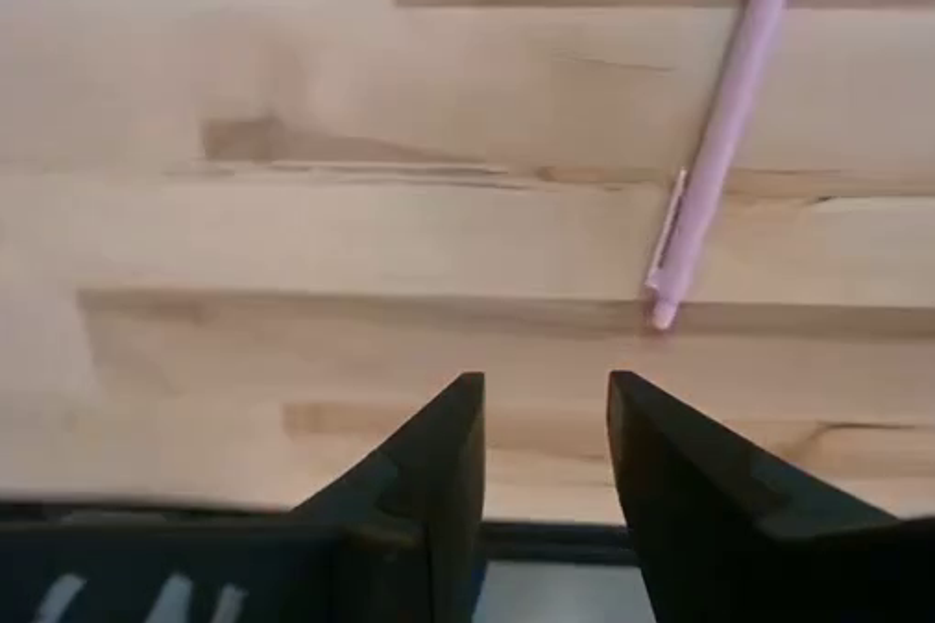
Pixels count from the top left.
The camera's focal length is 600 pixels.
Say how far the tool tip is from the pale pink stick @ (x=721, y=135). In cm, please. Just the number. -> 10.9
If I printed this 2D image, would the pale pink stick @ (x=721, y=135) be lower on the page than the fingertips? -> no
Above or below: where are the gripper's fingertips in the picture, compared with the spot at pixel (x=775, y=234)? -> below
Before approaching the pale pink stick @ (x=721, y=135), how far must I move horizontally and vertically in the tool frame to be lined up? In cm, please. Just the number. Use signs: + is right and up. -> 5.6, 3.6
